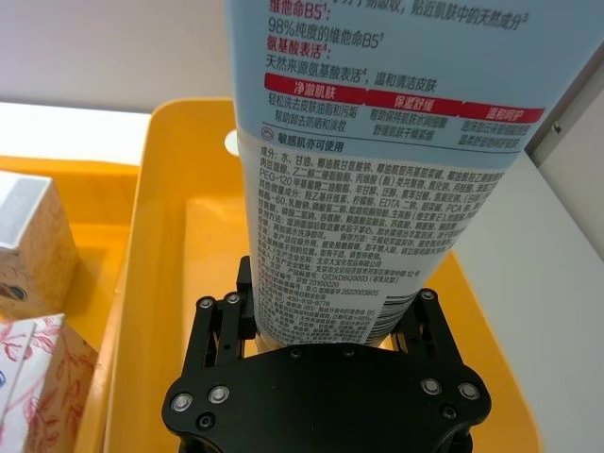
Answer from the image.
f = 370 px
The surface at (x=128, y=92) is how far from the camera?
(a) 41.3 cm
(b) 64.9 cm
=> a
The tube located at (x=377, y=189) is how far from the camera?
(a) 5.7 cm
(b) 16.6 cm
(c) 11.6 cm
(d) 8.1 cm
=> d
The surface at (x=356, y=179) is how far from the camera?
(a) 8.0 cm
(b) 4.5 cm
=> a
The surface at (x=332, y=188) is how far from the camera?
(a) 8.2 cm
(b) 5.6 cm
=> a
